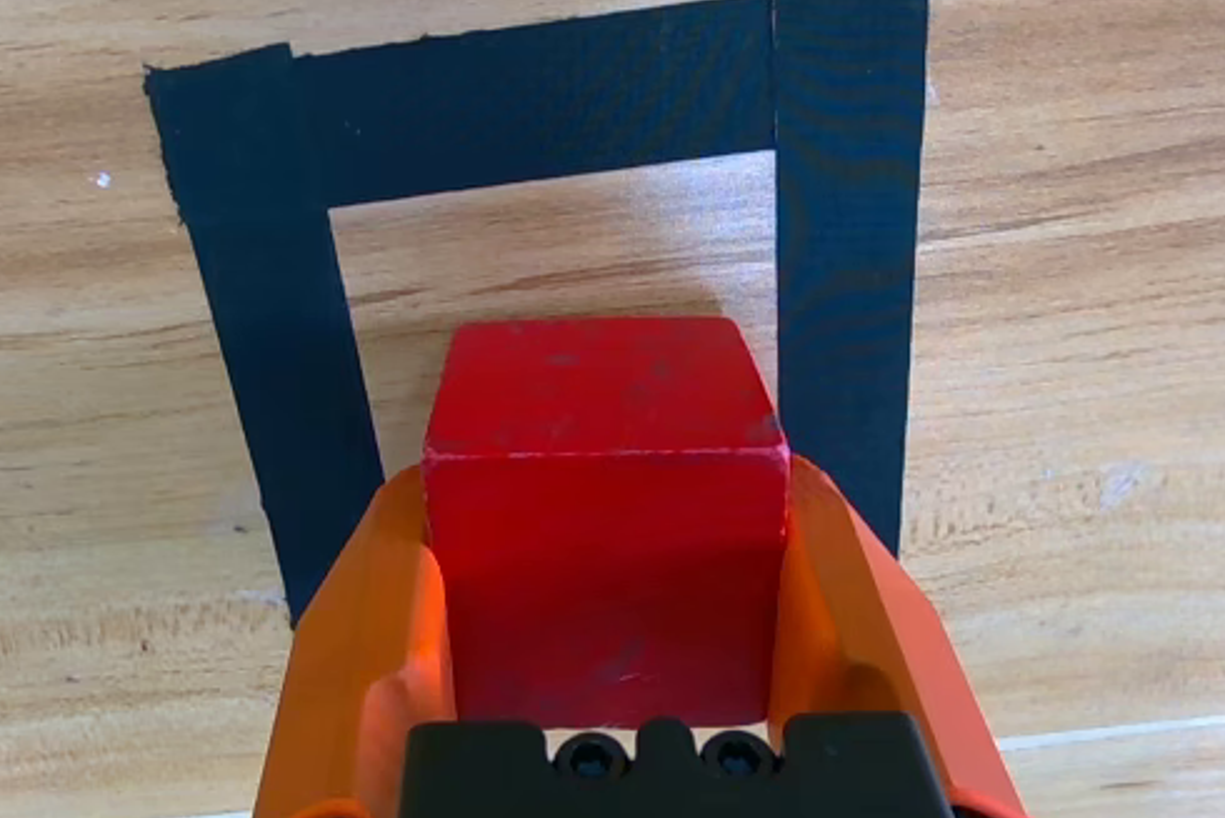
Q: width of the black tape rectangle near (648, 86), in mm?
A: Approx. 19 mm
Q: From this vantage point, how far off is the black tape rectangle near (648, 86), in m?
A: Approx. 0.130 m
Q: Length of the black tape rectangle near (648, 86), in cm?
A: Approx. 6.1 cm
